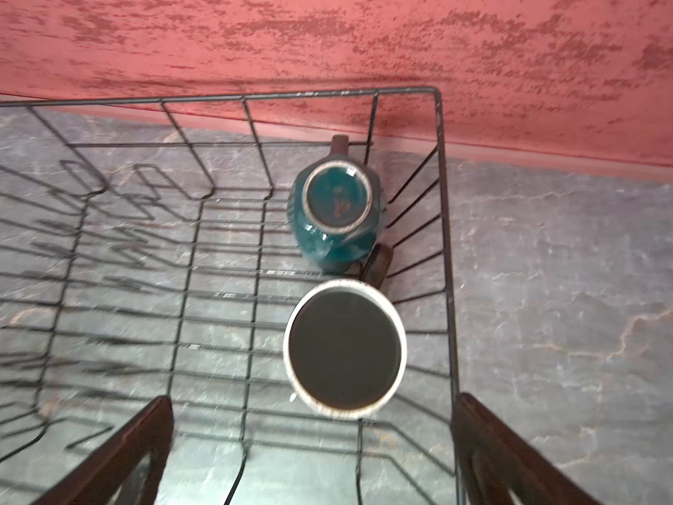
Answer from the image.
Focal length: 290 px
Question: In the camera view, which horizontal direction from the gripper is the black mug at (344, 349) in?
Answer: Right

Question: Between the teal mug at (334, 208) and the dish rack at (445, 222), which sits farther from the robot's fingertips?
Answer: The dish rack

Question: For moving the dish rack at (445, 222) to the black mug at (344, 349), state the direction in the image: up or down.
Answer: Down

